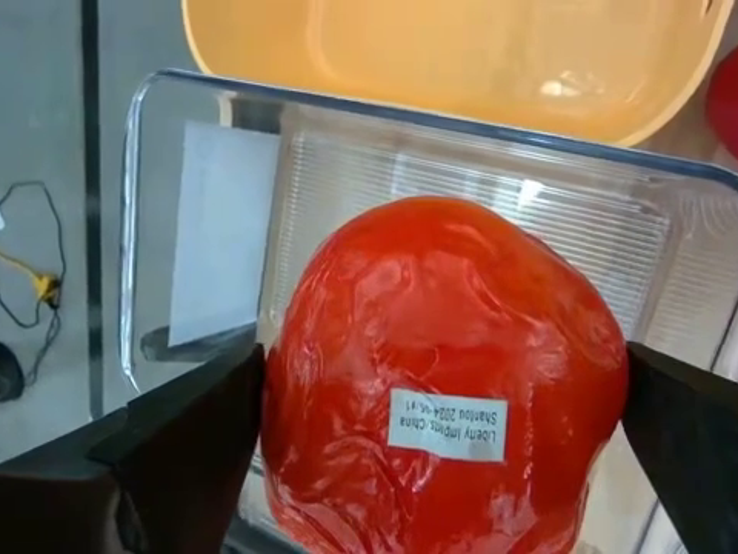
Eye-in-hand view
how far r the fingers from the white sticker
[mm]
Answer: The white sticker lies roughly 29mm from the fingertips.
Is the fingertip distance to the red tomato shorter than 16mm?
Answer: no
